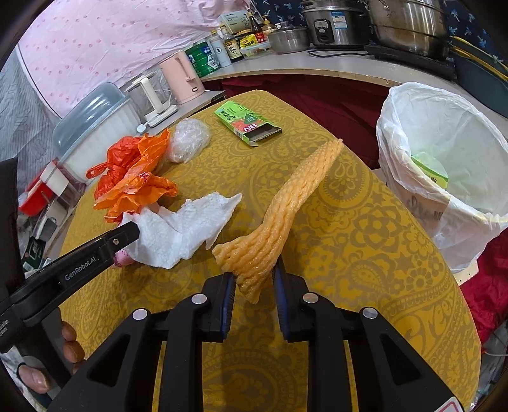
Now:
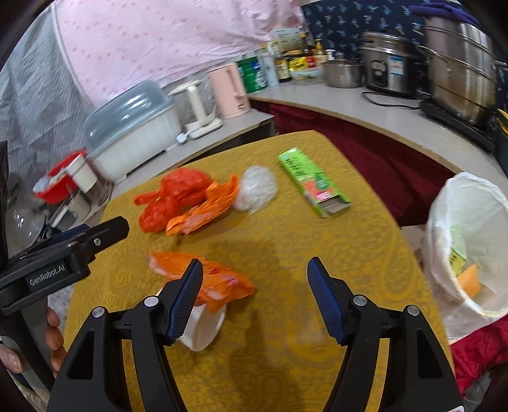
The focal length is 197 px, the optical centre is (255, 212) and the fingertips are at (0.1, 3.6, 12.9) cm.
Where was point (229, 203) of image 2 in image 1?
[159, 152]
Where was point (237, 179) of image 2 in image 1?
[168, 132]
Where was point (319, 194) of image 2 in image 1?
[246, 127]
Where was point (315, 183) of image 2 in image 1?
[243, 120]
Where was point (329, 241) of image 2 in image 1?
[258, 165]
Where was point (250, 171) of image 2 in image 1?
[179, 124]
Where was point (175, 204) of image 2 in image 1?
[121, 171]
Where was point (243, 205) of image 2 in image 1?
[177, 156]
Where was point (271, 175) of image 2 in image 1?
[202, 124]
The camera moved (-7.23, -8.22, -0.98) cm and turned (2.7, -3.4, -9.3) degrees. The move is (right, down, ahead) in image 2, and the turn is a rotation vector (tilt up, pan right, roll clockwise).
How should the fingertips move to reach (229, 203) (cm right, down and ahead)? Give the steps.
In image 1: (159, 152)
Lens distortion: too large to triangulate
Estimated depth ≈ 27.6 cm
Right of the camera ≈ -3.7 cm
Down from the camera ≈ -1.4 cm
From the fingertips = (right, down, depth) - fingertips = (-3.7, -1.4, 27.6) - (0.1, 3.6, 12.9) = (-3.8, -5.0, 14.7) cm
Between the fingers? no
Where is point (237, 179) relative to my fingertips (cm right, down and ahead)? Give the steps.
In image 1: (168, 132)
Lens distortion: too large to triangulate
Estimated depth ≈ 29.5 cm
Right of the camera ≈ -2.8 cm
Down from the camera ≈ -5.1 cm
From the fingertips = (right, down, depth) - fingertips = (-2.8, -5.1, 29.5) - (0.1, 3.6, 12.9) = (-2.9, -8.7, 16.6) cm
Between the fingers? no
